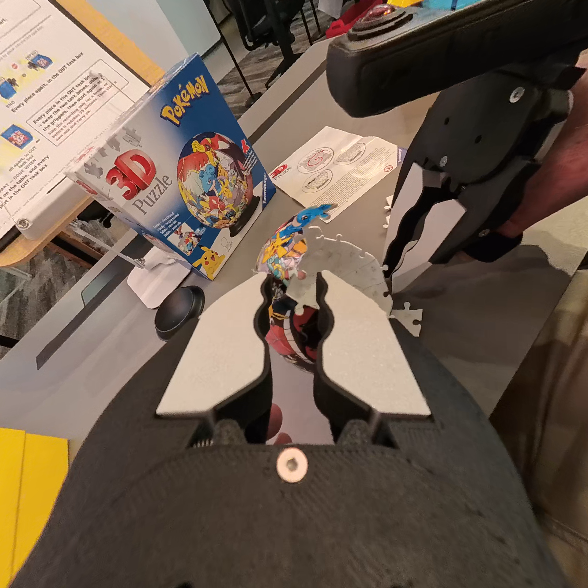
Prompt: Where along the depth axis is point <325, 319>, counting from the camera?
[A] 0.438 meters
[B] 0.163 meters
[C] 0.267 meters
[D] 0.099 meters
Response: D

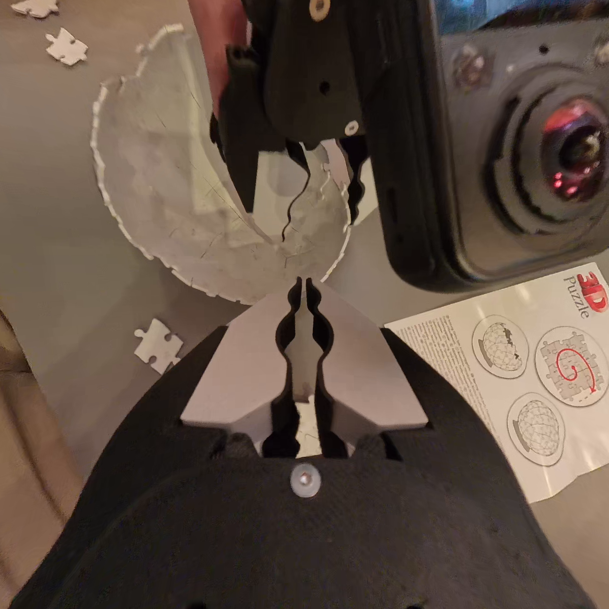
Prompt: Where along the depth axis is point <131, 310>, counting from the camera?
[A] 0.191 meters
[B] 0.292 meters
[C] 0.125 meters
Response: A

